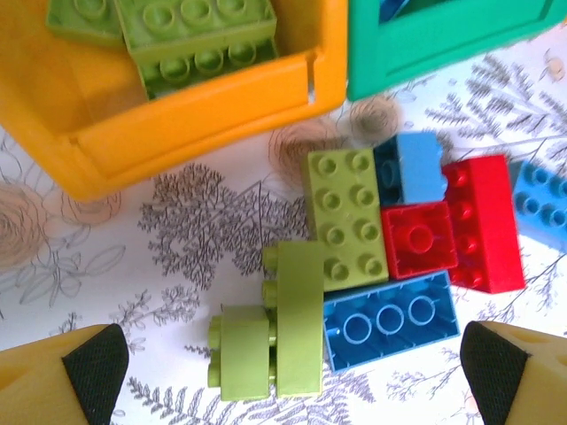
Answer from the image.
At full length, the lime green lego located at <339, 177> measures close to 2.5 in.
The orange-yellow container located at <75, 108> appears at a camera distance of 5.6 in.
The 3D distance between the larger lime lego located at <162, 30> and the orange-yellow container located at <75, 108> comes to 1.9 in.
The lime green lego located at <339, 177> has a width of 1.3 in.
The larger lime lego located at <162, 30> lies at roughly 5.6 in from the camera.
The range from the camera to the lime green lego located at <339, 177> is 6.3 in.
